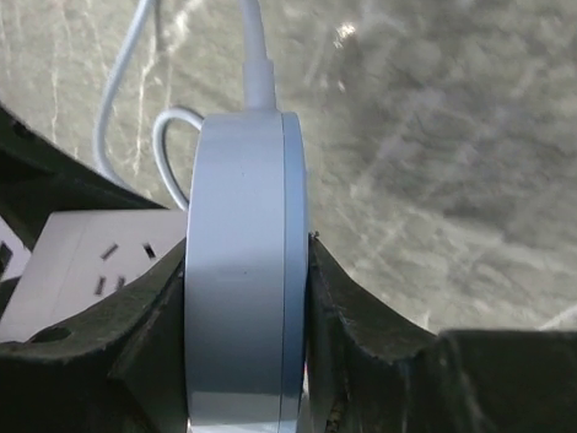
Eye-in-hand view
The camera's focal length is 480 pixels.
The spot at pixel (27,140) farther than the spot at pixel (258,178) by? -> It's 0.052 metres deeper.
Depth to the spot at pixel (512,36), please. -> Its depth is about 0.172 metres.
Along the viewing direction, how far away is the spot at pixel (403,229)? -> The spot at pixel (403,229) sits about 0.246 metres away.
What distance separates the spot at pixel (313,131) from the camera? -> It's about 0.256 metres away.
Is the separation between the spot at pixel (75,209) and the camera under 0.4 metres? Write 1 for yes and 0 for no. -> 1
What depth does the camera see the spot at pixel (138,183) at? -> Maybe 0.423 metres.
